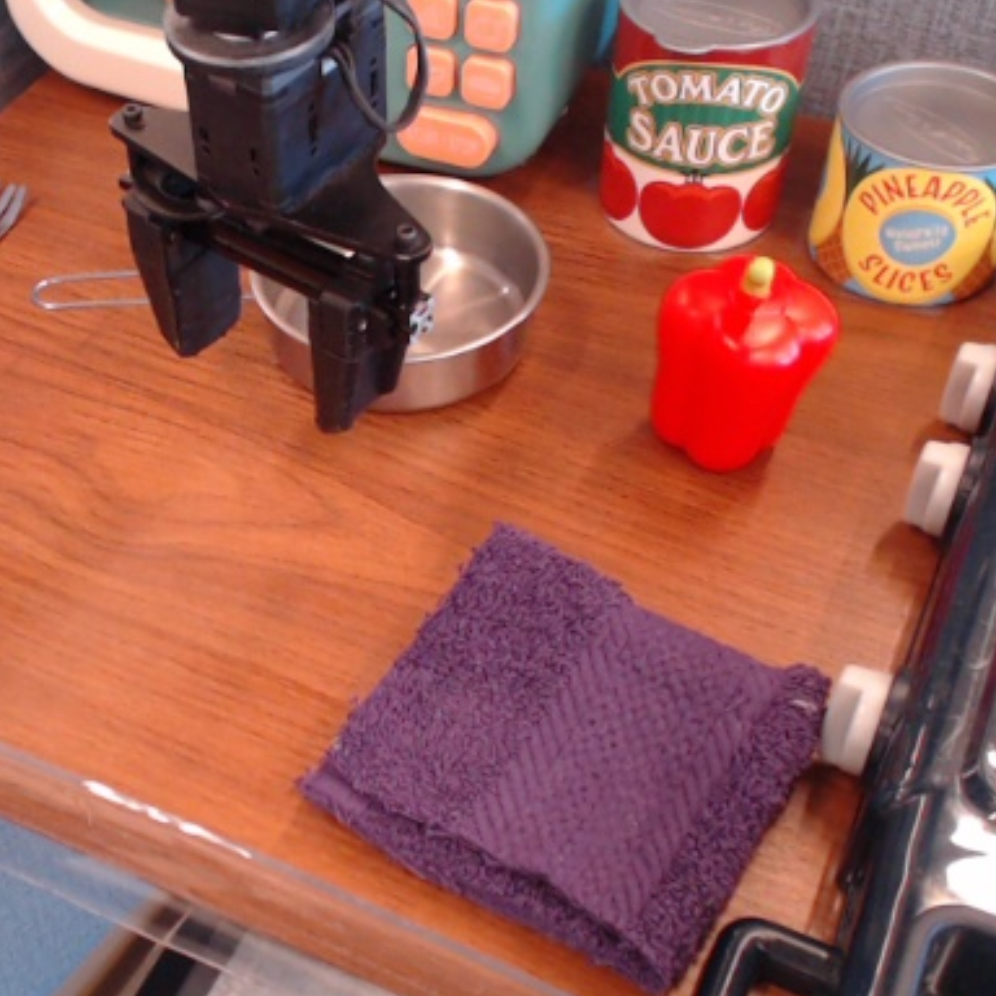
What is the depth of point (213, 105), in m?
0.375
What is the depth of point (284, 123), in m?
0.370
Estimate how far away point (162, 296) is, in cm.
43.6
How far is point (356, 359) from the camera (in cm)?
39.7
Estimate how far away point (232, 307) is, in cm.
45.8
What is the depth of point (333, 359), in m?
0.402
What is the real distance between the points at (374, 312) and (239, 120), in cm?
5.7
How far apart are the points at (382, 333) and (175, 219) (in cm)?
6.6
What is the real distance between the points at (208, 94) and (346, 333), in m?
0.066
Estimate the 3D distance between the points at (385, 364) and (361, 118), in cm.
6.8
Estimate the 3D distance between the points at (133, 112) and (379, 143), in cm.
6.7
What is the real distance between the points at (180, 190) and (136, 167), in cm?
1.5
